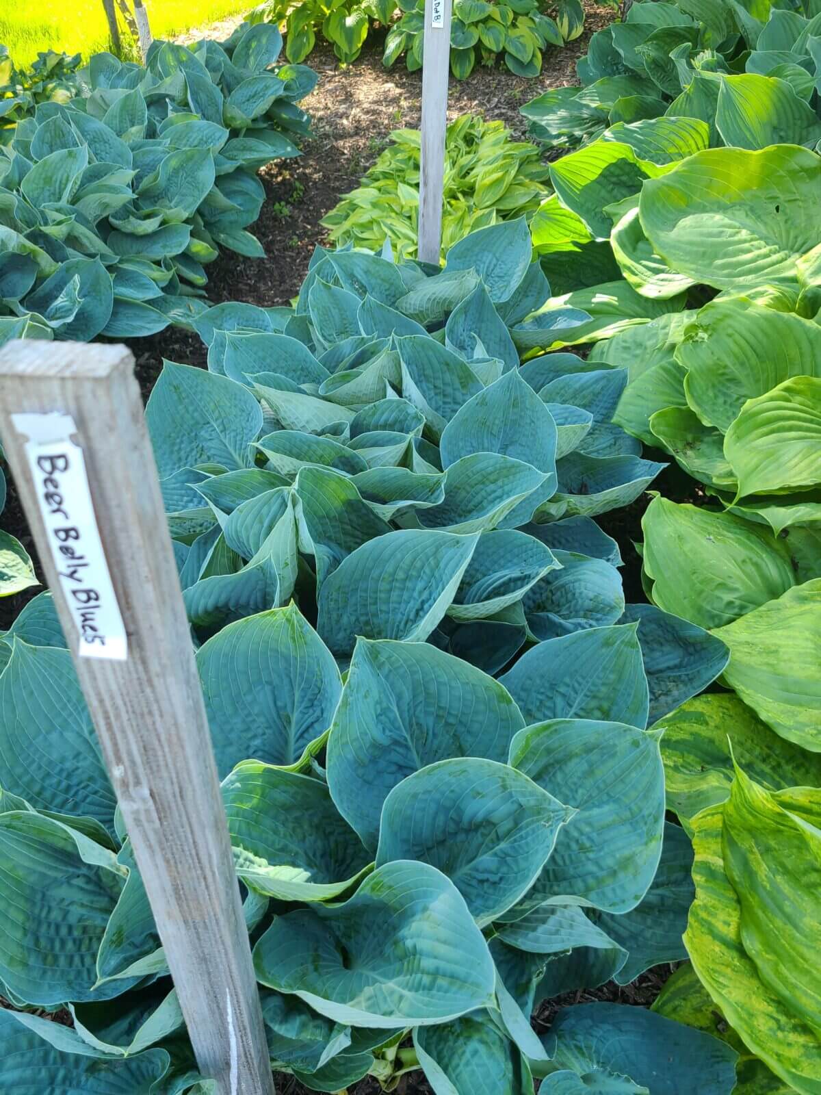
Give the depth of the blue-green hosta leaf at (372, 969) relative to the camera.
1.06 meters
What is the Euclidean distance between the blue-green hosta leaf at (372, 969) and the clump of hosta at (466, 193)?
2.54 meters
How far into the scene is the clump of hosta at (466, 193), counting from the camera?
3.27 meters
